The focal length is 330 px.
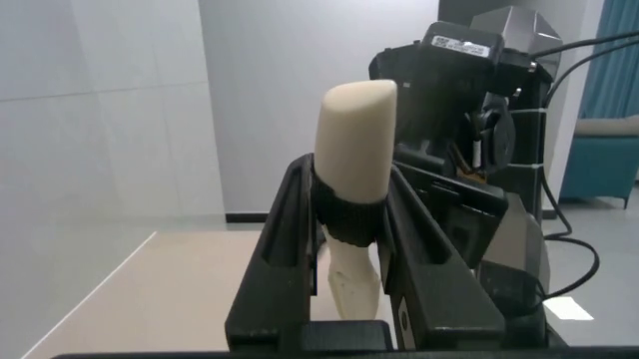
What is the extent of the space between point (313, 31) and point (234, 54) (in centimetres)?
39.8

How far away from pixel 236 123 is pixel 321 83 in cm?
48.7

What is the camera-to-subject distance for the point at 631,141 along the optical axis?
2.087m

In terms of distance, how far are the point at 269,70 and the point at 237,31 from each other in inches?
8.96

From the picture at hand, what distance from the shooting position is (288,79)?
5.278 feet

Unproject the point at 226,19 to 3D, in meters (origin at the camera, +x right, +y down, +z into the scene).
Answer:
(-0.433, -0.779, 1.518)

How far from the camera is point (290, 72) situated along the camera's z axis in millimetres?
1596

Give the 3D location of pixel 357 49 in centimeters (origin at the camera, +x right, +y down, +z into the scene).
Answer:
(19.0, -64.4, 153.9)

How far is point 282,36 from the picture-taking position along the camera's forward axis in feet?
5.059

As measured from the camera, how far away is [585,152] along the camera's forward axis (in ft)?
6.853

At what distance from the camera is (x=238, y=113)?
5.455 ft

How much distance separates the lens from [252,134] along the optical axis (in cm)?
169.2

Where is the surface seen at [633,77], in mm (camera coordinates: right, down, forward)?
(2243, -763, 2270)

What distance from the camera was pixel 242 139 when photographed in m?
1.707

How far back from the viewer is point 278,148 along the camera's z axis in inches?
67.86
